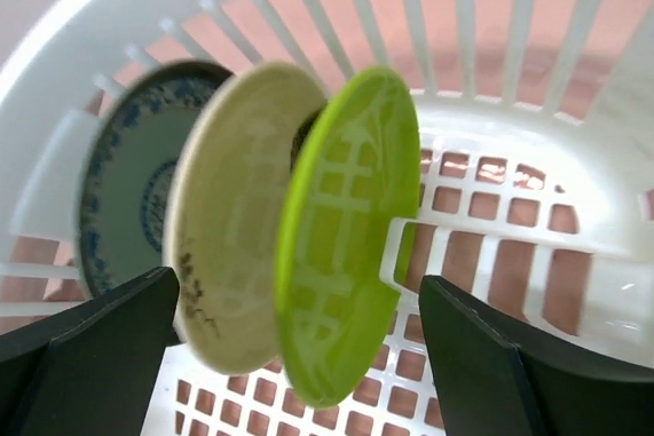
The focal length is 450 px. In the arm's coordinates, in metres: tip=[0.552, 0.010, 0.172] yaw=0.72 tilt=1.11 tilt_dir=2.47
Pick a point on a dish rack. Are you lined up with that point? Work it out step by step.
Dish rack: pixel (538, 60)
Going straight down, the gripper lands at: (295, 280)
Gap right in the picture: about 0.088 m
Gap up in the picture: about 0.101 m
Picture right, in the arm's axes = (cos(yaw), sin(yaw)) = (cos(0.72), sin(0.72)) = (0.752, 0.659)
Picture up, in the arm's axes = (-sin(yaw), cos(yaw)) = (-0.659, 0.752)
Move = gap right * picture right + gap up * picture up = 0.088 * (0.752, 0.659) + 0.101 * (-0.659, 0.752) = (0.000, 0.134) m
Goal = tip + move = (0.552, 0.010) + (0.000, 0.134) = (0.552, 0.144) m
Length of the move = sqrt(0.000^2 + 0.134^2) = 0.134 m
Lined up (within 0.02 m)? 0.134 >= 0.02, so no
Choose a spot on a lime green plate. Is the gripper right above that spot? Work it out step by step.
Lime green plate: pixel (355, 174)
Going straight down, the gripper lands at: (295, 280)
Gap right in the picture: about 0.010 m
Gap up in the picture: about 0.048 m
Picture right, in the arm's axes = (cos(yaw), sin(yaw)) = (cos(0.72), sin(0.72)) = (0.752, 0.659)
Picture up, in the arm's axes = (-sin(yaw), cos(yaw)) = (-0.659, 0.752)
Move = gap right * picture right + gap up * picture up = 0.010 * (0.752, 0.659) + 0.048 * (-0.659, 0.752) = (-0.024, 0.043) m
Goal = tip + move = (0.552, 0.010) + (-0.024, 0.043) = (0.528, 0.053) m
Length of the move = sqrt((-0.024)^2 + 0.043^2) = 0.049 m
Lined up (within 0.02 m)? 0.049 >= 0.02, so no
